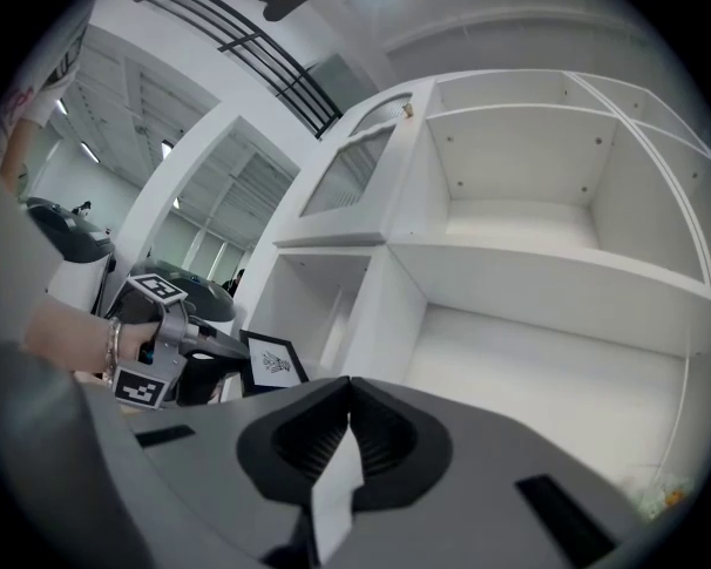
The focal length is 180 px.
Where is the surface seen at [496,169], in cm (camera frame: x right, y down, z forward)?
(32.0, -26.2, 29.7)

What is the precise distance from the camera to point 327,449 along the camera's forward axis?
0.08 m

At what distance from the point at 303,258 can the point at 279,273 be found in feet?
0.27

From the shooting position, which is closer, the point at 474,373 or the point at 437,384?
the point at 474,373

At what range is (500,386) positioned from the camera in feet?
0.78

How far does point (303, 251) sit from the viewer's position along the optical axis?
0.31m

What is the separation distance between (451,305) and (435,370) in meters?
0.14

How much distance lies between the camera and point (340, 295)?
529 mm

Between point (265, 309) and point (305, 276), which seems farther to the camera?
point (305, 276)

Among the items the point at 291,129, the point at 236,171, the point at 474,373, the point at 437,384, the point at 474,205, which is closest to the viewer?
the point at 474,373

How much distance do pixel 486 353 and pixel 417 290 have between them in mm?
185

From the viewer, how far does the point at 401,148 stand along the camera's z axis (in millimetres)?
243

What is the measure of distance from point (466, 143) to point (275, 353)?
0.57 meters

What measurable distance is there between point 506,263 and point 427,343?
25.6 cm

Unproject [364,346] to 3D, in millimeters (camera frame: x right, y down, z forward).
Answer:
(10, 72, 198)

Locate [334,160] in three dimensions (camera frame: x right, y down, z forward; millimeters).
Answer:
(-51, -316, 394)

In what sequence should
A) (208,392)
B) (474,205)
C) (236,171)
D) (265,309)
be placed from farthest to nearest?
(236,171) > (474,205) > (265,309) > (208,392)

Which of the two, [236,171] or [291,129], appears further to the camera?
[236,171]

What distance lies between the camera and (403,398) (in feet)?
0.25

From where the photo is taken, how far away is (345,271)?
0.32 m

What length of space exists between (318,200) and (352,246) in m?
0.17

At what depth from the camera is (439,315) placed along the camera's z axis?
0.36 m

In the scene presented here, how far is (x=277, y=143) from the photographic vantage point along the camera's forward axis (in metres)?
1.32
